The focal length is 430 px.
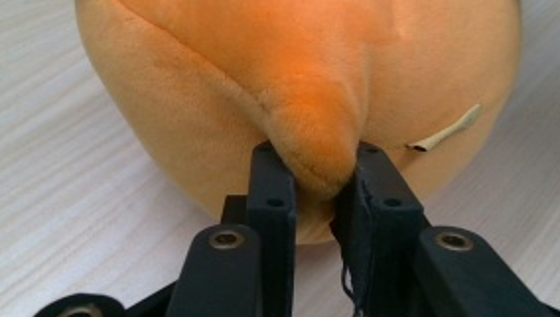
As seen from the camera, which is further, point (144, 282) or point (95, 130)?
point (95, 130)

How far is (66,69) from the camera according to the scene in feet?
0.71

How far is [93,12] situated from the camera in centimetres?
10.3

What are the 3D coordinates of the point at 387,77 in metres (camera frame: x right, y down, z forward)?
(0.029, -0.022, 0.115)

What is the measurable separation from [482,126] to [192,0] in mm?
90

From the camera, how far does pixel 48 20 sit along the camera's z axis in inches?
9.46

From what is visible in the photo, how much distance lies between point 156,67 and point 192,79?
0.01 metres

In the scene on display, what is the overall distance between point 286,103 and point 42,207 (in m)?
0.13

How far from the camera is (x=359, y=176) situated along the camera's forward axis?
8.9 cm

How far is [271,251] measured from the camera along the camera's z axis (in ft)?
0.25

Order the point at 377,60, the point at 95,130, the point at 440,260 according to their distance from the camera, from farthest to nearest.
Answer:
the point at 95,130 > the point at 377,60 > the point at 440,260

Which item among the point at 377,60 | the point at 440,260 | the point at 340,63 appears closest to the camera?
the point at 440,260

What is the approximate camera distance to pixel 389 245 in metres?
0.08

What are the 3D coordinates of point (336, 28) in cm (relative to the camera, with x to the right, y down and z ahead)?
(1.5, -3.4, 11.0)

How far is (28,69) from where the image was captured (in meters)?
0.22

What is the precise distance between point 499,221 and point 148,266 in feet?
0.45

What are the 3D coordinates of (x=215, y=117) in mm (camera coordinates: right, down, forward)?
(-15, -10, 99)

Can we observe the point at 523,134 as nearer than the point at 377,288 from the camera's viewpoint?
No

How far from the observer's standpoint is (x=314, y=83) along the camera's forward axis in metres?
0.09

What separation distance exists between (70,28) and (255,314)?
0.23m

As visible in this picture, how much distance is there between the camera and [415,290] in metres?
0.08

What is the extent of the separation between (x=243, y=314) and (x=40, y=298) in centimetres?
12.6

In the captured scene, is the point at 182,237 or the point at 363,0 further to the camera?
the point at 182,237
